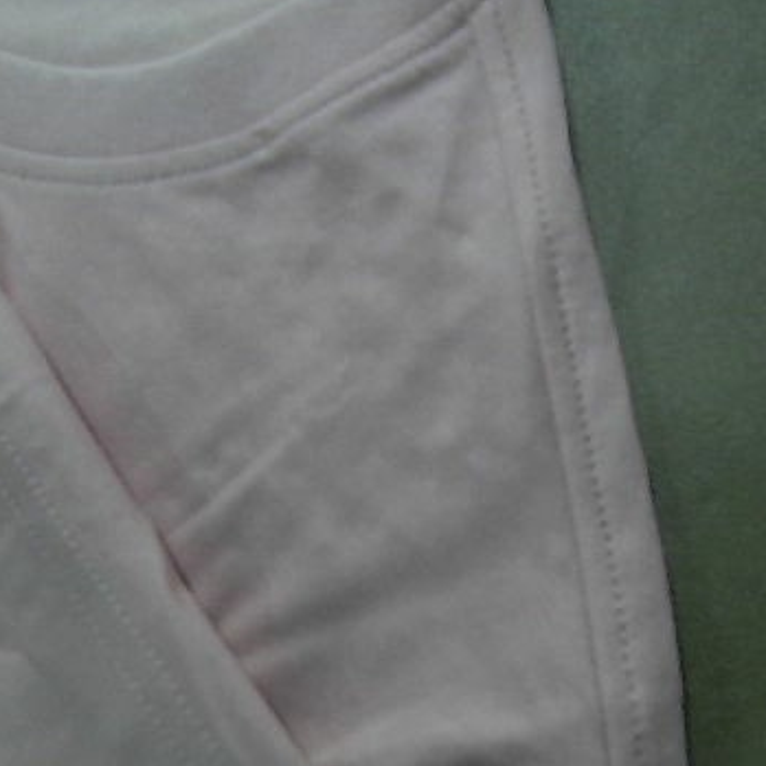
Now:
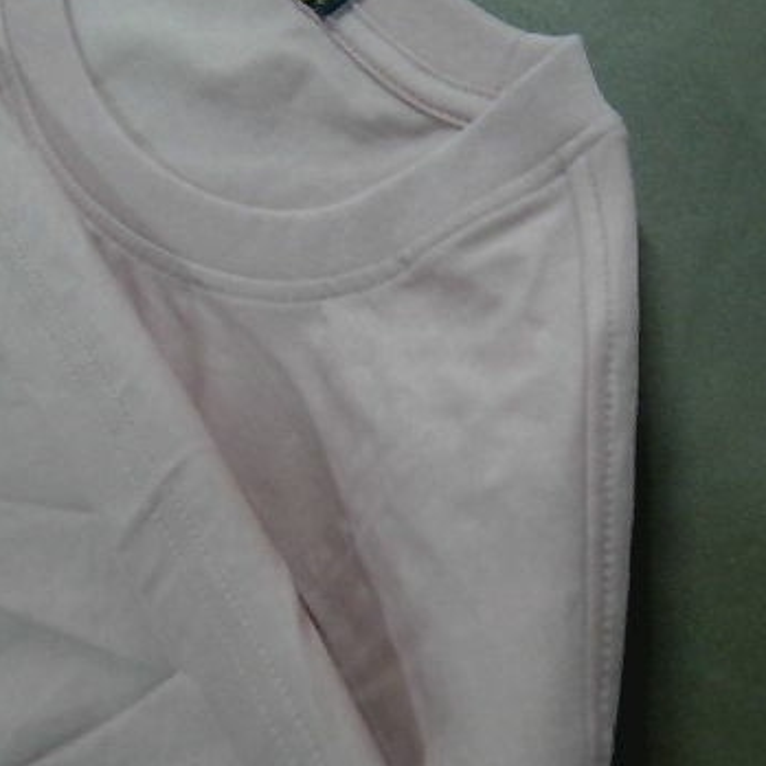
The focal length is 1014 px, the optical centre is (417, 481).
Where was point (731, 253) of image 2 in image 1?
[684, 103]
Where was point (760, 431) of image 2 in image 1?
[721, 345]
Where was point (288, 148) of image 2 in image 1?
out of view
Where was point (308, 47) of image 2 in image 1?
out of view
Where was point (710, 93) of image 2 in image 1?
out of view
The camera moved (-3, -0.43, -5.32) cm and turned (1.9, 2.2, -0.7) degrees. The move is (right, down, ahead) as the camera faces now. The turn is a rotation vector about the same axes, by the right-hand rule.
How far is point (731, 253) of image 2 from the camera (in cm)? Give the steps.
Match in image 1: (684, 103)
Lens distortion: small
With the camera's turn undone = (684, 103) rotated by (-1.9, -2.2, 0.7) degrees = (644, 147)
Disparity in y = 147 - 253 = -106 px
Pixels from centre = 147 - 481 = -334 px
Depth = (focal length * move down - pixels from centre * move ahead) / disparity = (1014 * (-0.43) - (-334) * (-5.32)) / (-106) = (-436.02 - 1776.88) / (-106) = -2212.9 / (-106) = 20.9 cm
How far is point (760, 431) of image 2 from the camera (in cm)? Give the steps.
Match in image 1: (721, 345)
Lens distortion: small
With the camera's turn undone = (721, 345) rotated by (-1.9, -2.2, 0.7) degrees = (679, 384)
Disparity in x = 679 - 760 = -81 px
Pixels from centre = 679 - 417 = 262 px
Depth = (focal length * move right - pixels from centre * move ahead) / disparity = (1014 * (-3) - 262 * (-5.32)) / (-81) = (-3042 - (-1393.84)) / (-81) = -1648.16 / (-81) = 20.3 cm
